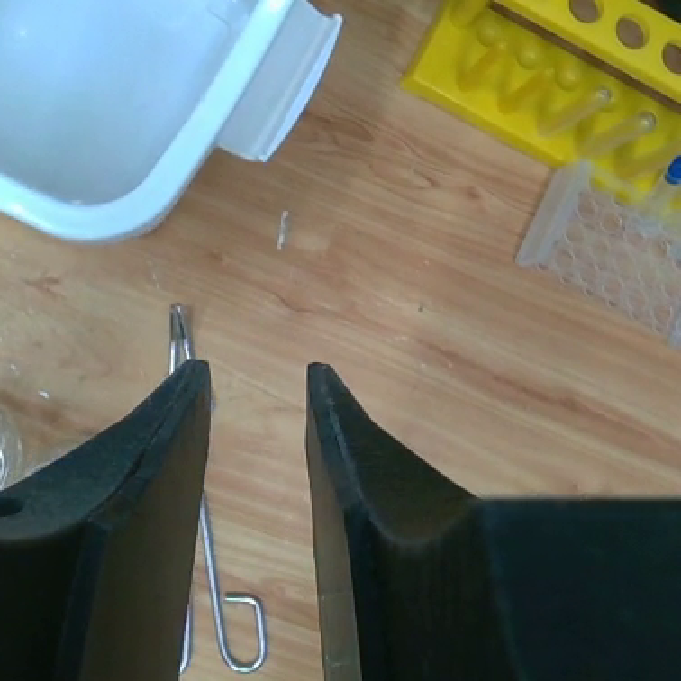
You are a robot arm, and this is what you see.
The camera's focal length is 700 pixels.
**Would cropping away the left half of the photo leave the part of the white tub @ x=45, y=31 in it?
A: no B: yes**
A

**To centre the white tub @ x=45, y=31, which direction would be productive to pan, left or right?
A: left B: right**
A

**Stitching this image onto the right end of a panorama, would the yellow holed rack @ x=550, y=58 sit nearer the stitch line than the far edge?
A: yes B: no**
B

